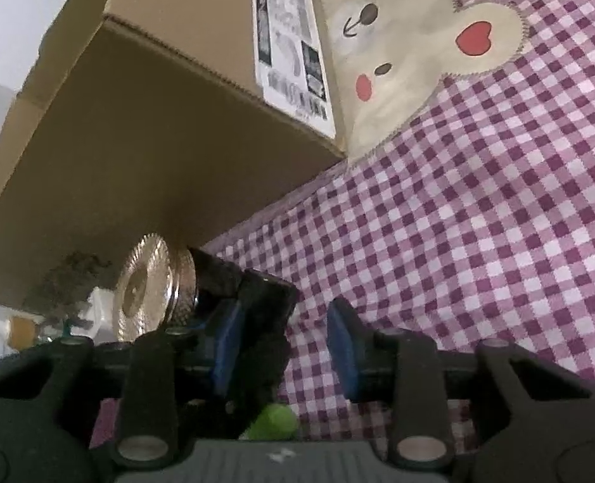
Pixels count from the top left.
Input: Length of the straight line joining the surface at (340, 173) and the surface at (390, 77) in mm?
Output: 49 mm
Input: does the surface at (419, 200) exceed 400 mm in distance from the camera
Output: no
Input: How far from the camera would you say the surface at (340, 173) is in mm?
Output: 206 mm
